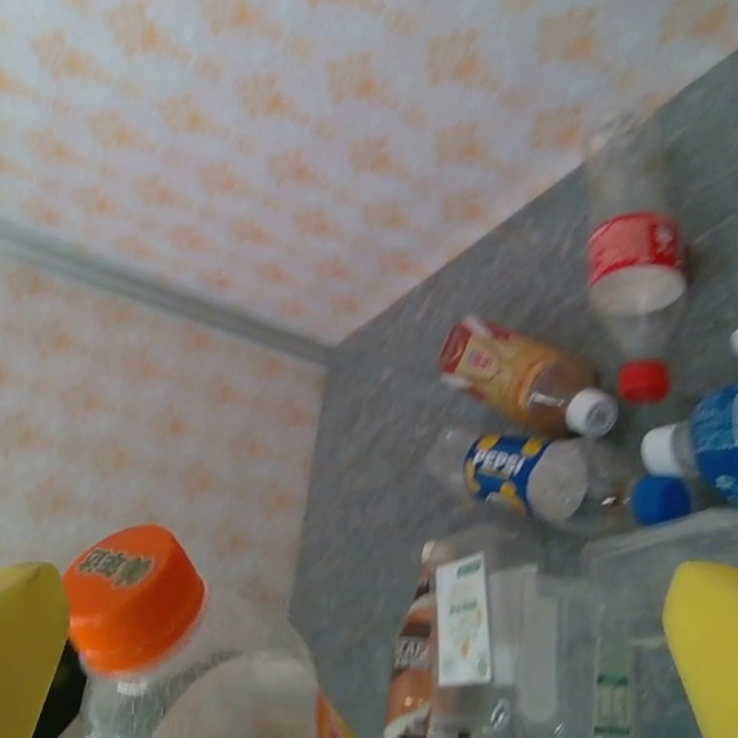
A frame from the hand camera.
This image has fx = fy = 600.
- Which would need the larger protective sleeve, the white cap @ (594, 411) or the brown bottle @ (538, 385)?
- The brown bottle
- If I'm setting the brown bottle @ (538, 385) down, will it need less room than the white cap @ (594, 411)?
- No
